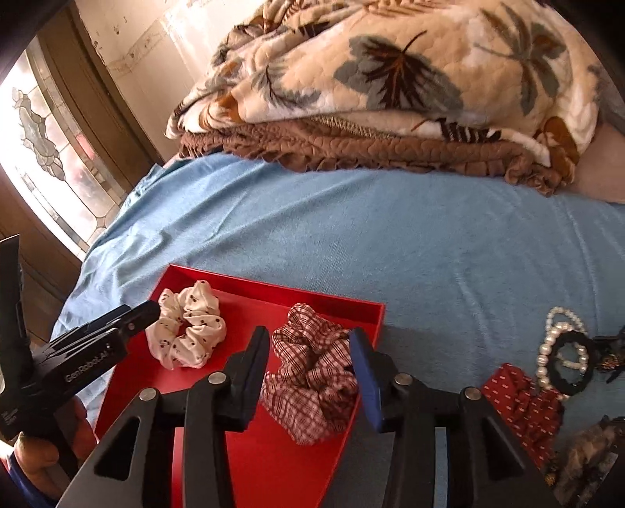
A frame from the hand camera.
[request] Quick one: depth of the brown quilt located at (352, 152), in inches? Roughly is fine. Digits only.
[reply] 12
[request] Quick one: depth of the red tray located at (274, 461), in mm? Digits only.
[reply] 134
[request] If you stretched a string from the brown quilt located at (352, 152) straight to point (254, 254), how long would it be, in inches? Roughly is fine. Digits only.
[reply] 7
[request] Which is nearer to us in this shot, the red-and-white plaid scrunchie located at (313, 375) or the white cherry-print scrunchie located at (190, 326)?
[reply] red-and-white plaid scrunchie
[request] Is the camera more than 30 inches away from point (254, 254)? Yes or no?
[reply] no
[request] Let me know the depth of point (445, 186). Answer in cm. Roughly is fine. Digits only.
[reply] 25
